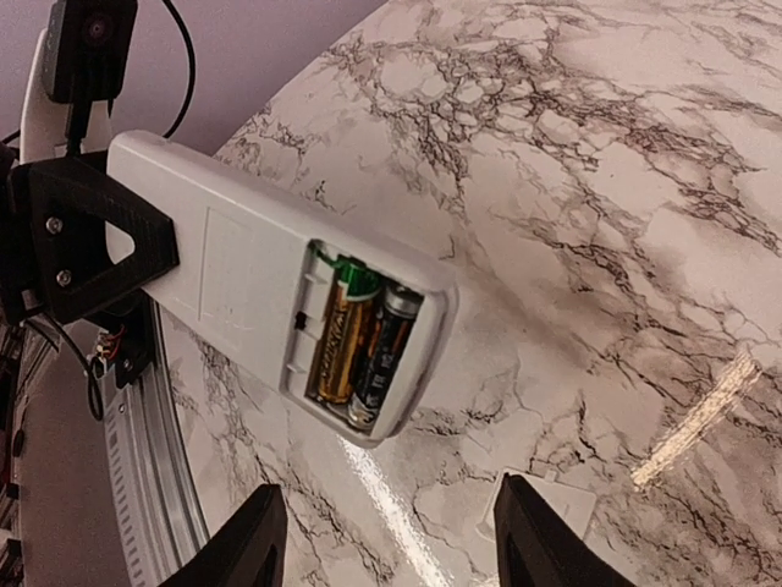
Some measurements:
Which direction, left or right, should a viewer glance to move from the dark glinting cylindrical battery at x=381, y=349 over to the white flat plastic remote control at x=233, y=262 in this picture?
Left
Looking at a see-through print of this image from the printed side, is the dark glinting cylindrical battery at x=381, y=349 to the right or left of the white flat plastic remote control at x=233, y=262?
Right
